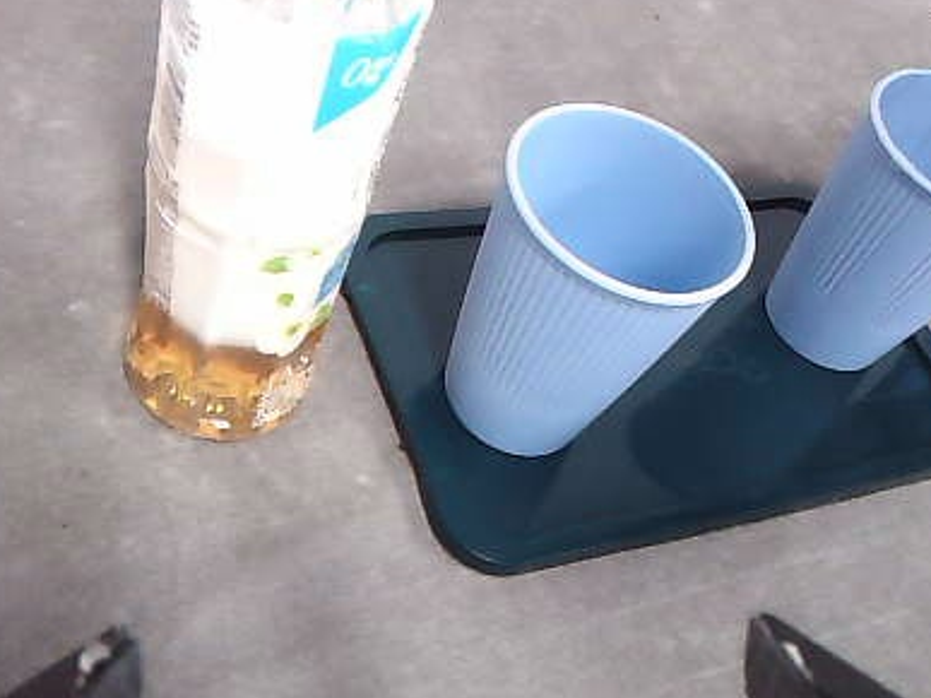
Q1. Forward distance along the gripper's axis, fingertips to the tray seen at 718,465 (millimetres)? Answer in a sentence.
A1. Only counting the approach direction, the tray seen at 718,465 is forward of the fingertip plane by 284 mm.

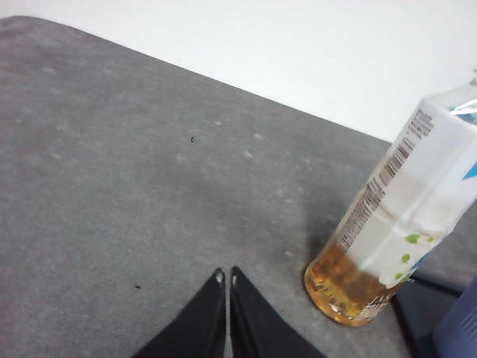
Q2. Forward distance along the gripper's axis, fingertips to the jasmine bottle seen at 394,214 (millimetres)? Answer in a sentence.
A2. Only counting the approach direction, the jasmine bottle seen at 394,214 is forward of the fingertip plane by 110 mm.

